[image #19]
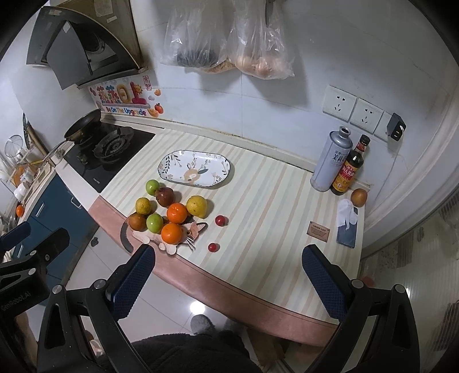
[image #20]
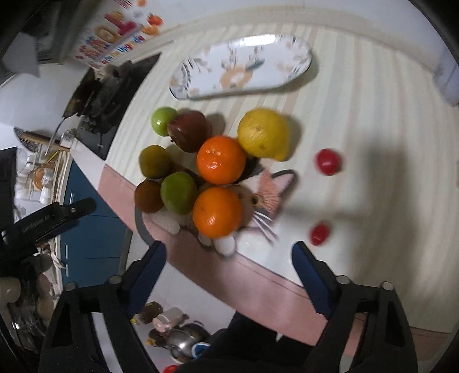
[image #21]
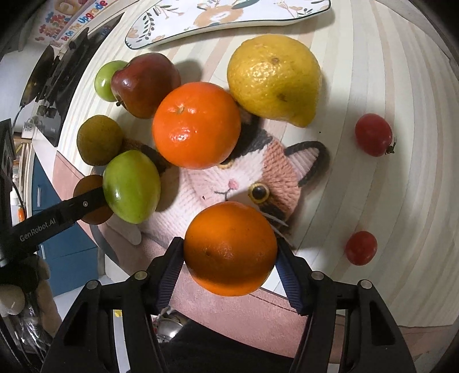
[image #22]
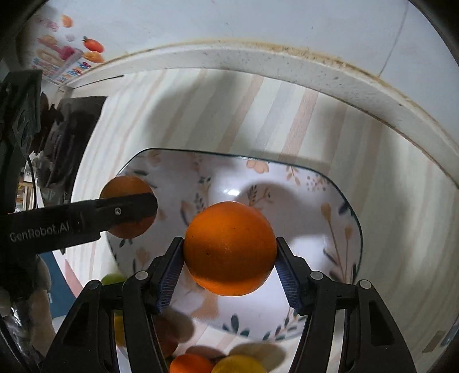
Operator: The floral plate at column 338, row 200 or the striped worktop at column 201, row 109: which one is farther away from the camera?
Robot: The striped worktop
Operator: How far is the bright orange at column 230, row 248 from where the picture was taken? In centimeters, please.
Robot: ~8.7 centimeters
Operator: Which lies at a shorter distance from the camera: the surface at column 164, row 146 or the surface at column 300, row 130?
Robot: The surface at column 300, row 130
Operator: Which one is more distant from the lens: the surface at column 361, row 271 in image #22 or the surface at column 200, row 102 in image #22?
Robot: The surface at column 200, row 102 in image #22
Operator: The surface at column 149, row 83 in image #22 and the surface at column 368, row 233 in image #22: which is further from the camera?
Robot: The surface at column 149, row 83 in image #22
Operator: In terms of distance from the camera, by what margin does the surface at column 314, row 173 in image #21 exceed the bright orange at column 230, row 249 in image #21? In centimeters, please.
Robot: ~2.9 centimeters
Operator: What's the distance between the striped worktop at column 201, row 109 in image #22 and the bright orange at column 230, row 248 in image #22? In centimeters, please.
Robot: ~16.2 centimeters
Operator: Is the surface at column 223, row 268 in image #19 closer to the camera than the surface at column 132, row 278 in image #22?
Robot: No
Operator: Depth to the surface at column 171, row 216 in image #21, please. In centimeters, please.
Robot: ~15.1 centimeters
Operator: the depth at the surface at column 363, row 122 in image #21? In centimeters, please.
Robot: ~8.8 centimeters
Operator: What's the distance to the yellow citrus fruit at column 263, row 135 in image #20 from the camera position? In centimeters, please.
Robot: ~18.2 centimeters
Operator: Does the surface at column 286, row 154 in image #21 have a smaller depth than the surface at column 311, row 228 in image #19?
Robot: Yes
